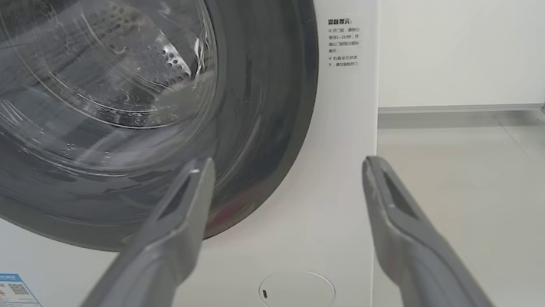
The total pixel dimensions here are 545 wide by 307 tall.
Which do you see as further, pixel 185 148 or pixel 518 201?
pixel 518 201

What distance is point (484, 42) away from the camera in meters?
0.94

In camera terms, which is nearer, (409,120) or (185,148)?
(185,148)

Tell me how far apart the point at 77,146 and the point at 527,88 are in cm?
108.2

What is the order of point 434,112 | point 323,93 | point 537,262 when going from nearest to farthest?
1. point 323,93
2. point 537,262
3. point 434,112

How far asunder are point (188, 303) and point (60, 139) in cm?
30.7

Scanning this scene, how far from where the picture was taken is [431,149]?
1.05 m

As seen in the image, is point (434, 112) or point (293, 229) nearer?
point (293, 229)

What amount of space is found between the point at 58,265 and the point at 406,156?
84.8 cm

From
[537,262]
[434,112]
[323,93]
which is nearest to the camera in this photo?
[323,93]

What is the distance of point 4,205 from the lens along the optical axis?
19.04 inches

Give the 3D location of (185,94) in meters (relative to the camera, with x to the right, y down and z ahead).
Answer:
(-0.099, -0.068, 0.445)

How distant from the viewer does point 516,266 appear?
0.68 meters

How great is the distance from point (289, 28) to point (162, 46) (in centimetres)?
16.3

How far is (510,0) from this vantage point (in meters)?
0.88

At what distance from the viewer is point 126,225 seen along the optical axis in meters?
0.47

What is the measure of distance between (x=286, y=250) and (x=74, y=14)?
38.7 centimetres

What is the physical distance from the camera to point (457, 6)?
0.91 metres

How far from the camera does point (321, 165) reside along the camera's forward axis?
450mm

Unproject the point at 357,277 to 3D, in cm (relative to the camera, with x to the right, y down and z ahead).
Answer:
(12.7, 18.4, 55.0)

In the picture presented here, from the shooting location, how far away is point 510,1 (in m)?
0.89

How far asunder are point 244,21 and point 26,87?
0.30 meters

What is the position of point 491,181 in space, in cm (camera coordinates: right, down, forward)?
(54.3, 6.9, 89.5)
